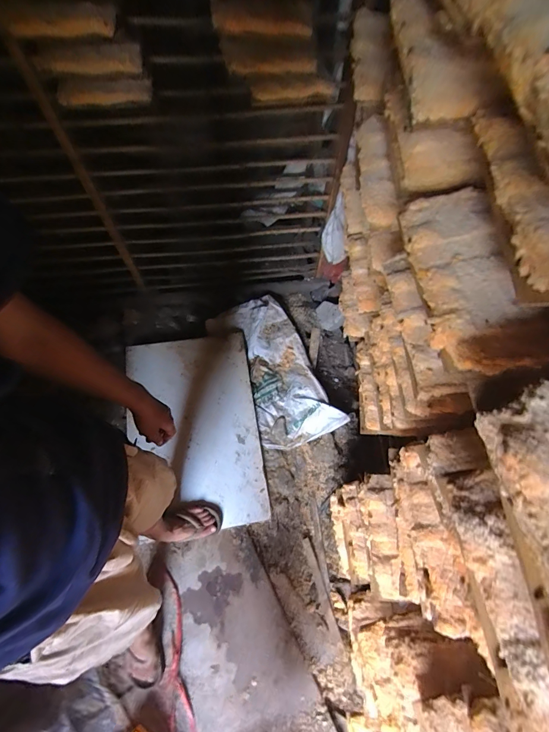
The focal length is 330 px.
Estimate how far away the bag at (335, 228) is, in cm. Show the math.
Edge pixels: (339, 192), (341, 262)
True size ~ 27.2 cm
Size in pixels = sqrt((341 - 339)**2 + (262 - 192)**2) = 70 px
Depth = focal length * true size / size in pixels = 330 * 27.2 / 70 = 128.2 cm
